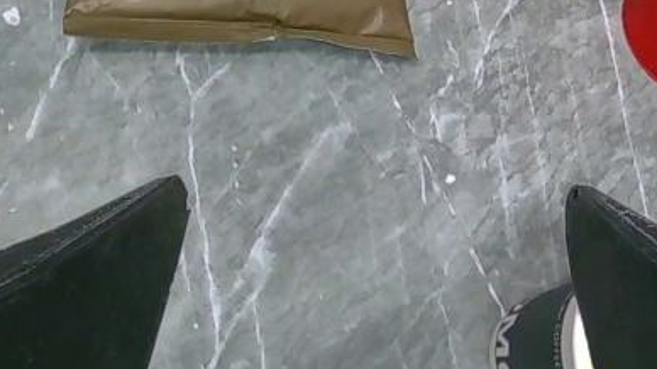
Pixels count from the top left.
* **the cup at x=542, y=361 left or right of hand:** right
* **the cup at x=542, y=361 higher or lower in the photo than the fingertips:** lower
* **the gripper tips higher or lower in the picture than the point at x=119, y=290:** higher
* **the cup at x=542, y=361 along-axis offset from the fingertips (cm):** 3
